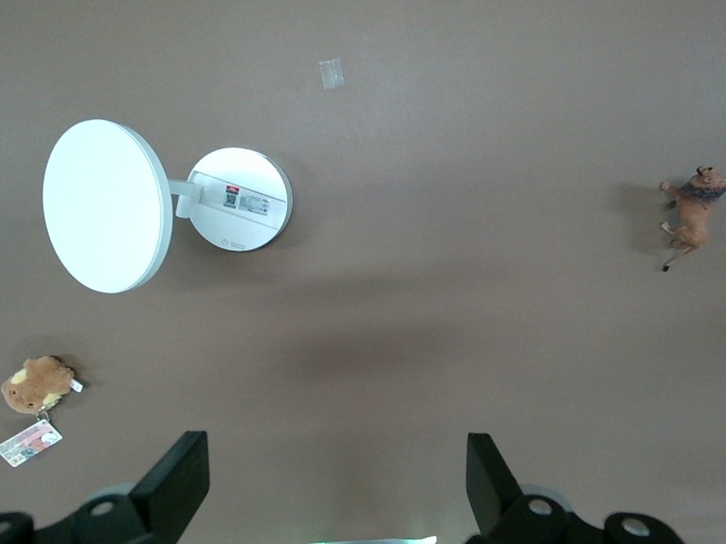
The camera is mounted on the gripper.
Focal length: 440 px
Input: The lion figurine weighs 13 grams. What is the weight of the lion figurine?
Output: 13 grams
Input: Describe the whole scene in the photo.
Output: A white device with two round discs, a small brown plush with a tag, and a lion figurine are spread out on a plain surface. A small piece of clear tape is stuck near the top. Two black gripper fingers reach in from the bottom edge.
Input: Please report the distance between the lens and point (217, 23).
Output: 48.6 centimetres
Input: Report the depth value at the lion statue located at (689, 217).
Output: 49.8 centimetres
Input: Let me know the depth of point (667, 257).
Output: 55.1 centimetres
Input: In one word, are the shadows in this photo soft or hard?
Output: Soft
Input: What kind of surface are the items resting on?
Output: They rest on a plain, smooth grey-brown surface.
